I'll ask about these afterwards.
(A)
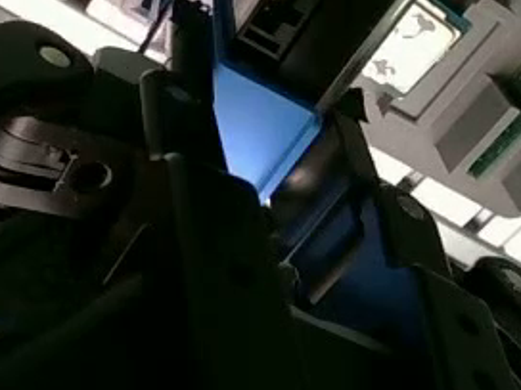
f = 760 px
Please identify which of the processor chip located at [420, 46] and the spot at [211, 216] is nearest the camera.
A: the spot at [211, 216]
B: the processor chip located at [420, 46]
A
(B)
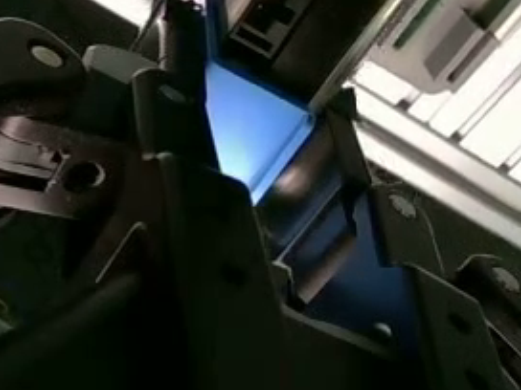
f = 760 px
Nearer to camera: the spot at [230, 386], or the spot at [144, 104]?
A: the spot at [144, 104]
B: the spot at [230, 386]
B
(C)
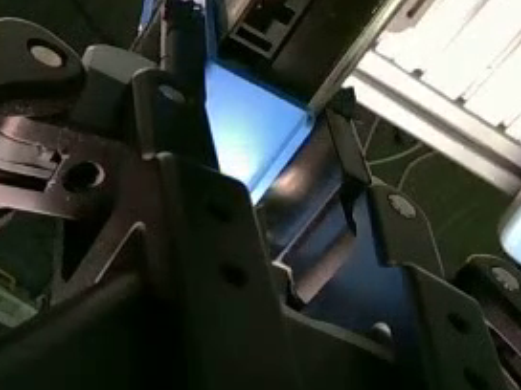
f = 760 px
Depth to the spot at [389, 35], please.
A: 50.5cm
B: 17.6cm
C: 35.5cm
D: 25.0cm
A
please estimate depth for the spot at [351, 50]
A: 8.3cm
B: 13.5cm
B
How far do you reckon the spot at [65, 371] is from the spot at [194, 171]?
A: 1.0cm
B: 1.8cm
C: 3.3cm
C
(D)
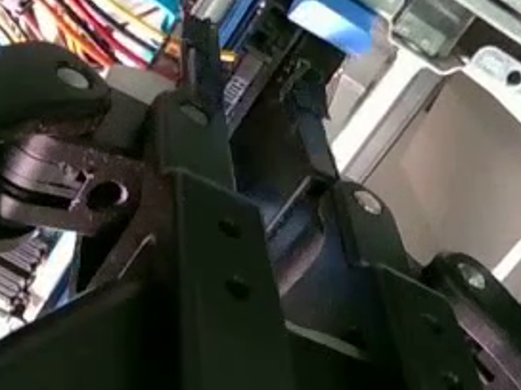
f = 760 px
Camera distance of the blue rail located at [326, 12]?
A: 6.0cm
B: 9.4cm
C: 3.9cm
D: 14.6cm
D
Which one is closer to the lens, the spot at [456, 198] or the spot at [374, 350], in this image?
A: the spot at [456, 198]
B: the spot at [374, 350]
B
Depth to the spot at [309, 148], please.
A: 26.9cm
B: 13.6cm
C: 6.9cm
B
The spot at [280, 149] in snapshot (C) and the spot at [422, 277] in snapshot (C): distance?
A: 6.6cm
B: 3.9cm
B
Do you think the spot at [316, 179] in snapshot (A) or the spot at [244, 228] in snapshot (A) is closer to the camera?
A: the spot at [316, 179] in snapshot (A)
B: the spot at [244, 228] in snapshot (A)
B
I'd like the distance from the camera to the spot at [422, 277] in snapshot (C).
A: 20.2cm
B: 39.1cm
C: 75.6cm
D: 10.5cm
D
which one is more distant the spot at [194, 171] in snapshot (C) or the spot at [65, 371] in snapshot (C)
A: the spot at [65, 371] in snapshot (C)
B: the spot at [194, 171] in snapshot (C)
B
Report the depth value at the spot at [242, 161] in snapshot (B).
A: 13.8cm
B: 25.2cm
A
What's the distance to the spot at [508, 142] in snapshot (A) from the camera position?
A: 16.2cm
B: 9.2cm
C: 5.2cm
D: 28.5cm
D
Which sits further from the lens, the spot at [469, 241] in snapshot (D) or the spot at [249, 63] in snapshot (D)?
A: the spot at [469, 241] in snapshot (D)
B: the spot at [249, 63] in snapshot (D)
A
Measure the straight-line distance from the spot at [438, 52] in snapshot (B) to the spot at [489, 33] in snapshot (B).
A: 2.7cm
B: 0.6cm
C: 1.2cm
A
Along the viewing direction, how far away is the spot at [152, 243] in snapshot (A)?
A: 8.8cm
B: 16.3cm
A
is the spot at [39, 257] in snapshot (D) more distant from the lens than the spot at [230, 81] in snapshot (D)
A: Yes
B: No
A
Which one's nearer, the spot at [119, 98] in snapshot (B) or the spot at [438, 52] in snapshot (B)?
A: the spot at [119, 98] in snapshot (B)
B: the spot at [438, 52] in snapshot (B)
A
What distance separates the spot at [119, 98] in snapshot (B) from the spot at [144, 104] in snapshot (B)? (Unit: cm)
0.8cm
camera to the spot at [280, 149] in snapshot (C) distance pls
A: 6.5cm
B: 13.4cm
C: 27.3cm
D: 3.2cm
B
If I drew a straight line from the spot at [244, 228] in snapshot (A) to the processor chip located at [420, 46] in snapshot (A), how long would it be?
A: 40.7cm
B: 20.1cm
B
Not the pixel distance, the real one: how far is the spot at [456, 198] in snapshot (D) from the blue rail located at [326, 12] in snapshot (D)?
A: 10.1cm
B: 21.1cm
A
